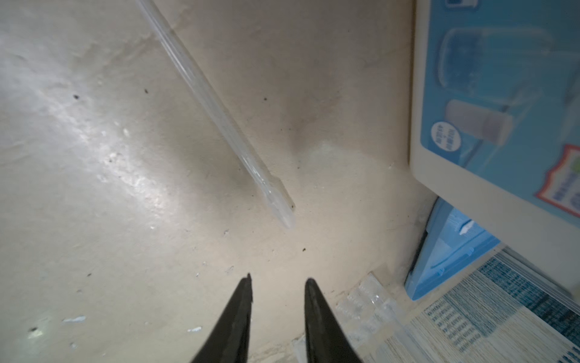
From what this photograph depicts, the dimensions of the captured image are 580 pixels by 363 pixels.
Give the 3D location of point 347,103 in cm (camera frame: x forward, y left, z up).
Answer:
(12.2, -4.1, 4.0)

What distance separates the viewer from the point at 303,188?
14.0 cm

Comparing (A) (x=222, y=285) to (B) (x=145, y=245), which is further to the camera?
(A) (x=222, y=285)

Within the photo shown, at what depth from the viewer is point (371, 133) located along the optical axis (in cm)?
14.1

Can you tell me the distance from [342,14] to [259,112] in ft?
0.192

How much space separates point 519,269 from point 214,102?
86.8 cm

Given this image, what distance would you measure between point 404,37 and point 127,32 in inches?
5.34

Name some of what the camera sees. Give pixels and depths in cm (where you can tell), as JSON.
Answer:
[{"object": "desk", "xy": [94, 188], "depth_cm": 9.0}, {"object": "clear dropper", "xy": [219, 116]}]

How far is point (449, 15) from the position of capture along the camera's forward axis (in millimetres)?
88

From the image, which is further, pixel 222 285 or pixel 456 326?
pixel 456 326

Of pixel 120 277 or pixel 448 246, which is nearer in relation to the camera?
pixel 120 277

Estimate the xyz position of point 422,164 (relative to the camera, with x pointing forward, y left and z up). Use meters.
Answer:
(0.148, -0.105, 0.007)

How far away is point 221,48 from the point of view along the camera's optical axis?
0.084m

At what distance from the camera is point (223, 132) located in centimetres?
10.1

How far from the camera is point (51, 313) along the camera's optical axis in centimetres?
11.0

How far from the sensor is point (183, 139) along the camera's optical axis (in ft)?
0.311

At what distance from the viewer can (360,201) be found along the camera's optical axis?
0.175 meters

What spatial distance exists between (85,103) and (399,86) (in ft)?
0.532
